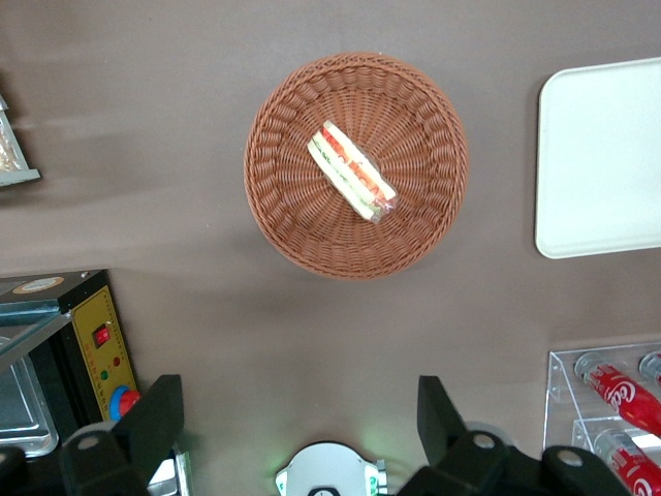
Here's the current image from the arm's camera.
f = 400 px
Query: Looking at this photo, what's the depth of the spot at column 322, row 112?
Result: Roughly 53.7 cm.
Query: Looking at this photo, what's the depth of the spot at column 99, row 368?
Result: Roughly 57.2 cm.
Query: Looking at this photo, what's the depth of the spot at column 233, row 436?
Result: Roughly 71.4 cm.
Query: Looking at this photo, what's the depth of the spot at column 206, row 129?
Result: Roughly 55.8 cm.
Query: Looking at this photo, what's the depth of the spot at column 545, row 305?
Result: Roughly 63.8 cm.
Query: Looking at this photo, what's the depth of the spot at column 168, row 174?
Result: Roughly 57.6 cm.
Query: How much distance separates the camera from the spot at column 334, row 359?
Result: Roughly 66.7 cm.
